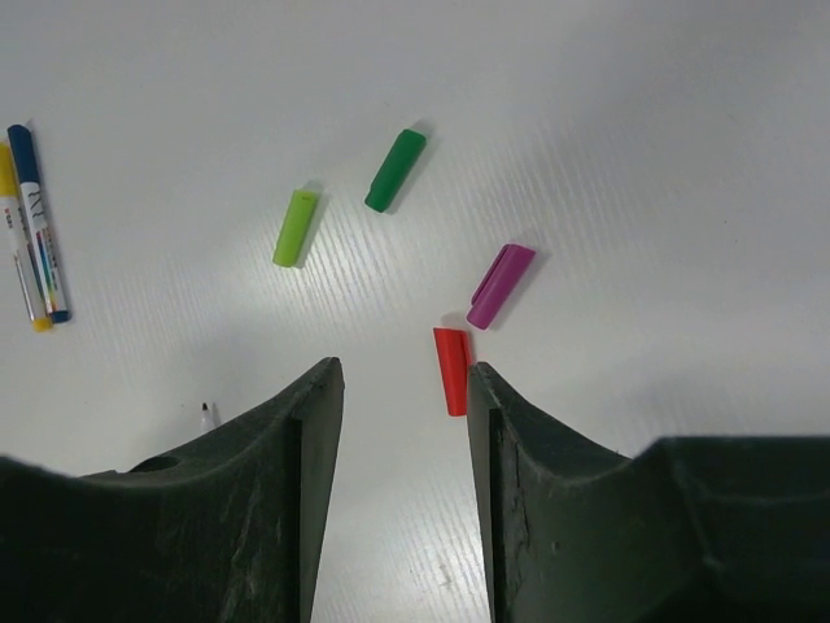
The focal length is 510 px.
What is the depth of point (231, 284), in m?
0.29
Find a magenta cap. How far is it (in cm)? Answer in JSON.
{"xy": [514, 258], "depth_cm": 22.2}
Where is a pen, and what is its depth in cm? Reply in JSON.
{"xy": [21, 253], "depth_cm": 35.4}
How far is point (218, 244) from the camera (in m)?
0.29
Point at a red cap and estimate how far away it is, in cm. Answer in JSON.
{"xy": [450, 340], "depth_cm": 23.5}
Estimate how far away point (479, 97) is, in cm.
23.4
